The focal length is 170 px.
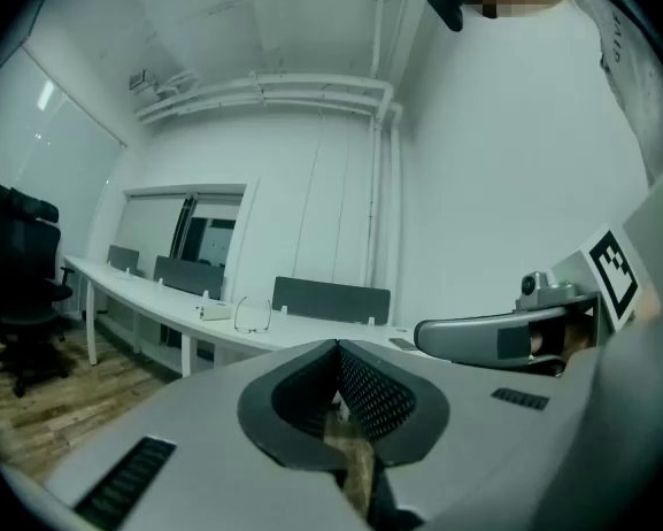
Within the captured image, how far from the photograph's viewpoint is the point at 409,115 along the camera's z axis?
158.5 cm

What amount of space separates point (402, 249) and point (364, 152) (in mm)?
1037

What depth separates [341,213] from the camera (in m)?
1.40

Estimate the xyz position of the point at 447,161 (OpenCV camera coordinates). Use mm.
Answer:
(860, -765, 1013)

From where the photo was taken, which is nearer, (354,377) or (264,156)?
(354,377)

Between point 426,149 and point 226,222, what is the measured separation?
2.09 m

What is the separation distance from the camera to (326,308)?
1164 millimetres

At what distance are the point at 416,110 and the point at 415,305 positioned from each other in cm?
211.4

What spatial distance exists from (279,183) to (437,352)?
64.90 inches

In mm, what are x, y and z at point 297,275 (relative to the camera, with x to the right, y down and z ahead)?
(-266, 76, 1329)

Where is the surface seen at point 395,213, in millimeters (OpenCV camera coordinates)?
(522, -423, 1320)

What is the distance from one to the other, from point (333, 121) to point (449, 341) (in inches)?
86.50

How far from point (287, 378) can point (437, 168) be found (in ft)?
5.31

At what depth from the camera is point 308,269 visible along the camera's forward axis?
1.34 meters

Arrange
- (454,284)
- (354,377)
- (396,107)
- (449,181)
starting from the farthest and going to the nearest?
(396,107) > (449,181) > (454,284) > (354,377)

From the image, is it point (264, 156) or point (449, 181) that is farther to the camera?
point (264, 156)

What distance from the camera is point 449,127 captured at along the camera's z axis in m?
0.94

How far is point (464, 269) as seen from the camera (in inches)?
32.55

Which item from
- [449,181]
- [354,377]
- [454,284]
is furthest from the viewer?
[449,181]

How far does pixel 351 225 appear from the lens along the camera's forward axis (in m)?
1.39

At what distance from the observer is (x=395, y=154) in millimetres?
1417

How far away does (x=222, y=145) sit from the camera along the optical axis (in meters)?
1.51

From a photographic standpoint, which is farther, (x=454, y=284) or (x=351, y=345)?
(x=454, y=284)
